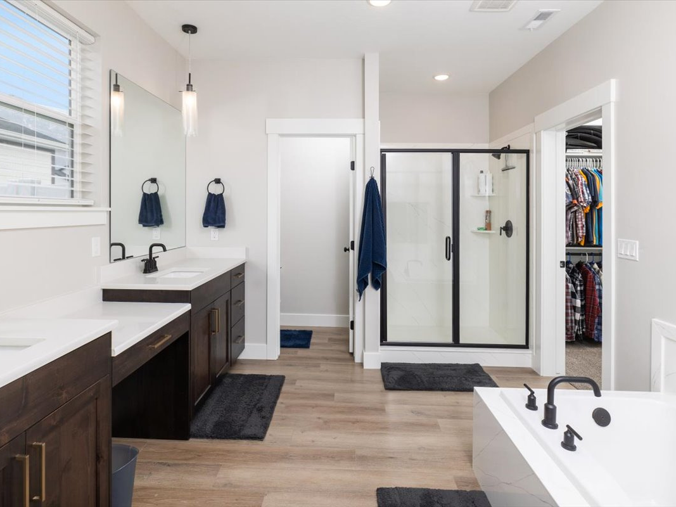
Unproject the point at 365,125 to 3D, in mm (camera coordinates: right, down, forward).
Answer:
(238, -1085, 3703)

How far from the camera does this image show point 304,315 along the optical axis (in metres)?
5.22

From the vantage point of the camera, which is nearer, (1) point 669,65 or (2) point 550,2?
(1) point 669,65

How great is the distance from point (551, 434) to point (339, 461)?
1067 millimetres

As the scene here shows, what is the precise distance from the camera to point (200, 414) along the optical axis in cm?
279

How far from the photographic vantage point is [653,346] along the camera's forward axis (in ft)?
7.26

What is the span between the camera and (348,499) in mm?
1967

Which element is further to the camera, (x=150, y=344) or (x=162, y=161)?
(x=162, y=161)

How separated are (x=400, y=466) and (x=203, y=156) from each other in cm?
293

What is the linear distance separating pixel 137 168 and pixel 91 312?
110 cm

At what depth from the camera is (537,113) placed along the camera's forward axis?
11.5 feet

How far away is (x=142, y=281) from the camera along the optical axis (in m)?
2.68

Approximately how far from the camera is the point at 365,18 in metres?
2.98

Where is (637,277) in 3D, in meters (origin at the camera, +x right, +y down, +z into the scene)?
(1.64, 0.13, 2.35)

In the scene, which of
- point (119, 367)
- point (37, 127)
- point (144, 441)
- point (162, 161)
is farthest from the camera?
point (162, 161)

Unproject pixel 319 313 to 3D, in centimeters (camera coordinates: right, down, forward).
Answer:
(-22, 71, 522)

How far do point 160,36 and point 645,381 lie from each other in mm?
3910

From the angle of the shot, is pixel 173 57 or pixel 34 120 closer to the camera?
pixel 34 120

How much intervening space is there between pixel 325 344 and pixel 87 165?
2.76 metres

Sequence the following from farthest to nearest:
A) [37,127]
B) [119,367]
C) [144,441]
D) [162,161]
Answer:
[162,161] > [144,441] > [37,127] > [119,367]

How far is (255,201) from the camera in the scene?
3846 millimetres

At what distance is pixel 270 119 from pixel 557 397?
3024 mm

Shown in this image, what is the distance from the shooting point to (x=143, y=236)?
119 inches
